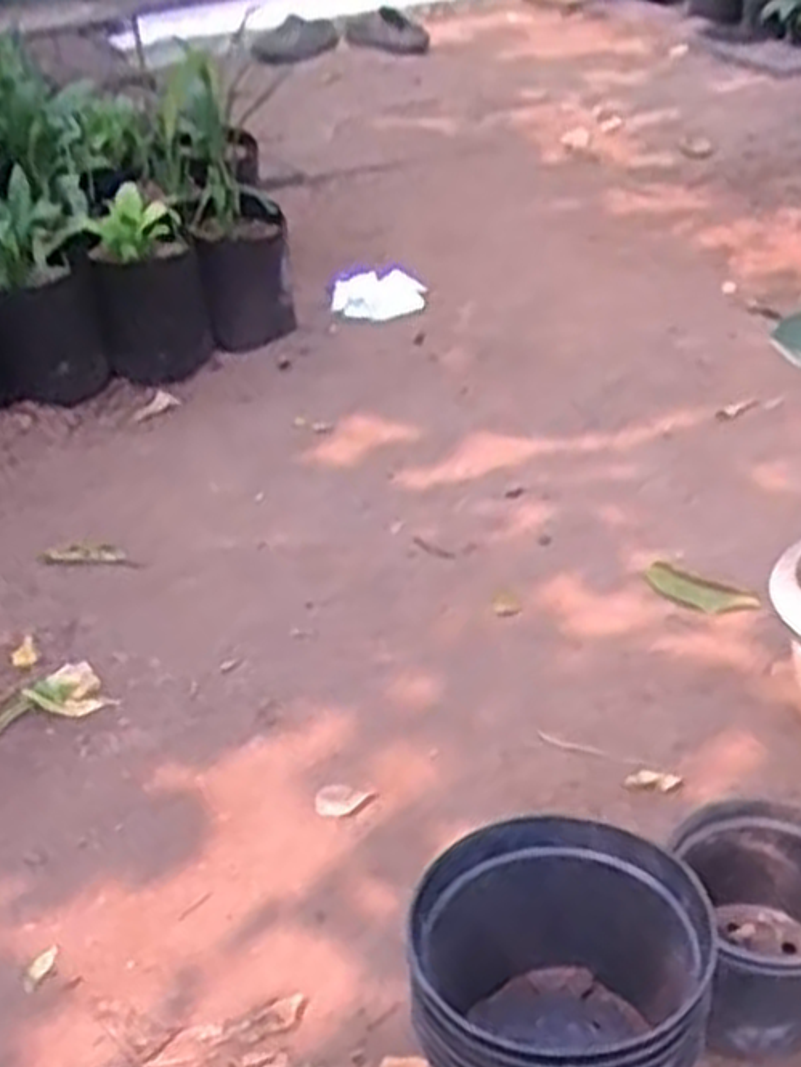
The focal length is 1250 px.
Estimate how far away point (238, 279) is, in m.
1.535
